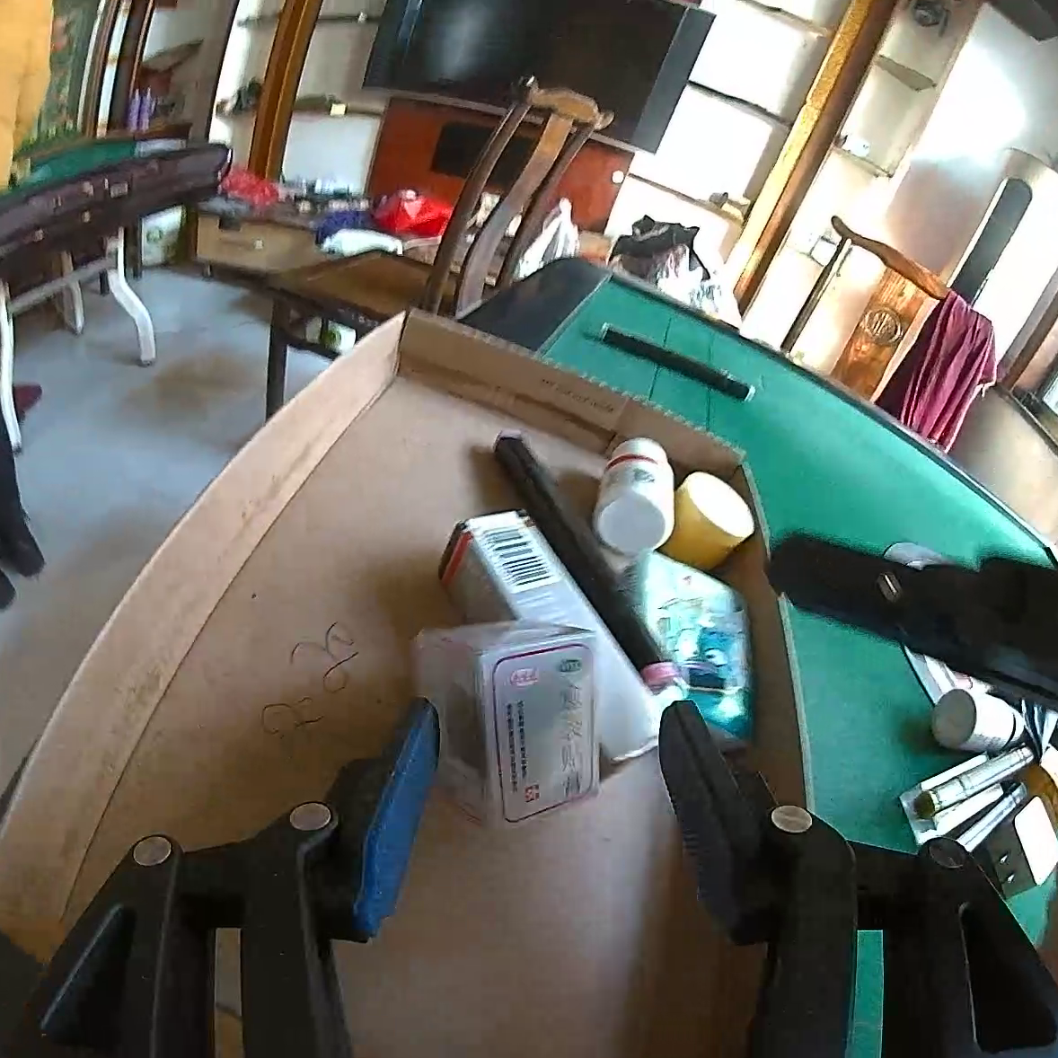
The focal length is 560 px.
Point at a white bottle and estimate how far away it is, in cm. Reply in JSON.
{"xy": [635, 491], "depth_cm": 23.4}
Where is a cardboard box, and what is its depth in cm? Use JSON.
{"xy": [551, 962], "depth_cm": 13.3}
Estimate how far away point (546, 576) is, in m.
0.182
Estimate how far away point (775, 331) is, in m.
1.941
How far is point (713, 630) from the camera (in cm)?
21.3
